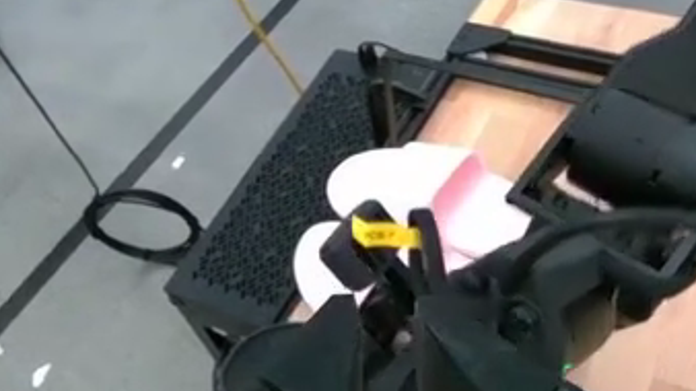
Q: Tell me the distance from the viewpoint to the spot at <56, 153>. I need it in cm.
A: 217.7 cm
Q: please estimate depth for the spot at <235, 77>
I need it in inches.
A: 90.2 in
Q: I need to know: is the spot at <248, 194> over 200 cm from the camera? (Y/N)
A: N
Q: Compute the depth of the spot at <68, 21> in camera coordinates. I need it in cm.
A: 270.7 cm
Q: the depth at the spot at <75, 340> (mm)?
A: 1689 mm
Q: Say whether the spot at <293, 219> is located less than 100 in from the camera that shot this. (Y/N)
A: Y
